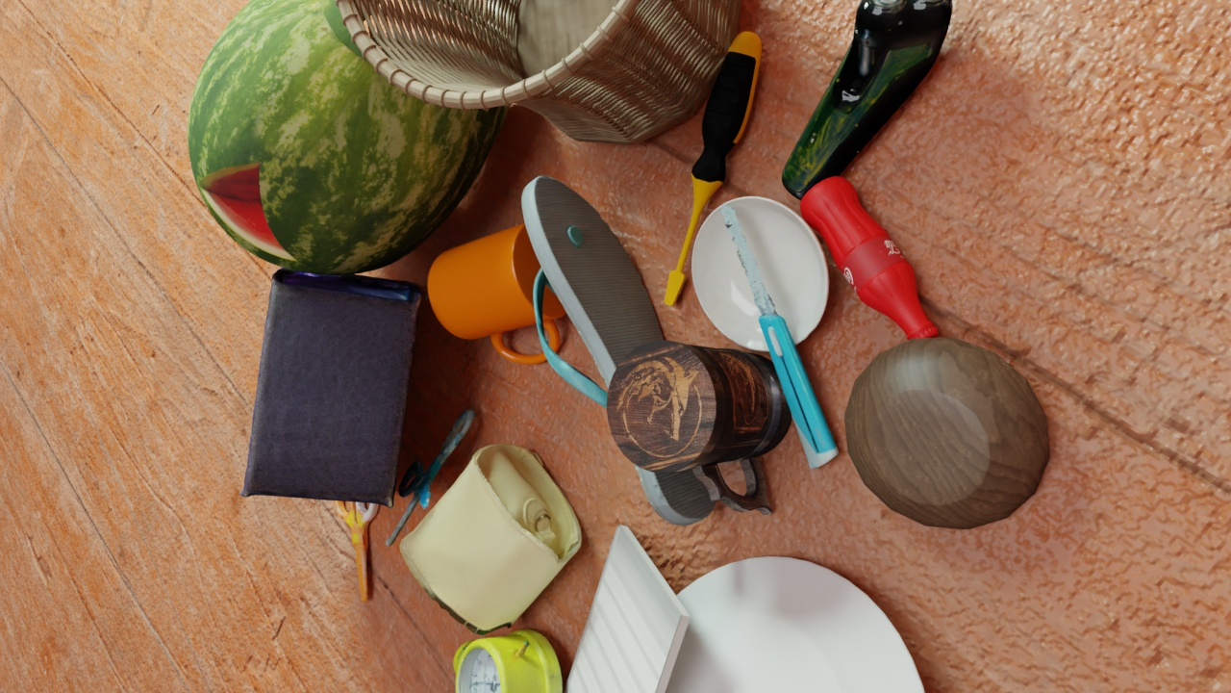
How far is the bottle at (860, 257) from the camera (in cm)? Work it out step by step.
Edge pixels: (817, 183), (927, 337)
Real size across the view ≈ 11.7 cm
Apparent size = sqrt((927 - 817)^2 + (337 - 183)^2) = 189 px
Focal length ≈ 880 px
Distance = focal length * real size / apparent size = 880 * 11.7 / 189 = 54.5 cm
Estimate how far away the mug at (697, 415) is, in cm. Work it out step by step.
Edge pixels: (607, 421), (790, 421)
Real size across the view ≈ 11.8 cm
Apparent size = 790 - 607 = 183 px
Distance = focal length * real size / apparent size = 880 * 11.8 / 183 = 56.7 cm
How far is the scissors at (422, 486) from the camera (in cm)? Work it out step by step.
Edge pixels: (462, 413), (391, 545)
Real size across the view ≈ 13.0 cm
Apparent size = sqrt((462 - 391)^2 + (545 - 413)^2) = 150 px
Distance = focal length * real size / apparent size = 880 * 13.0 / 150 = 76.3 cm
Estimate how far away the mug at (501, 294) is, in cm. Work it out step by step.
Edge pixels: (477, 238), (537, 364)
Real size across the view ≈ 11.2 cm
Apparent size = sqrt((537 - 477)^2 + (364 - 238)^2) = 140 px
Distance = focal length * real size / apparent size = 880 * 11.2 / 140 = 70.4 cm
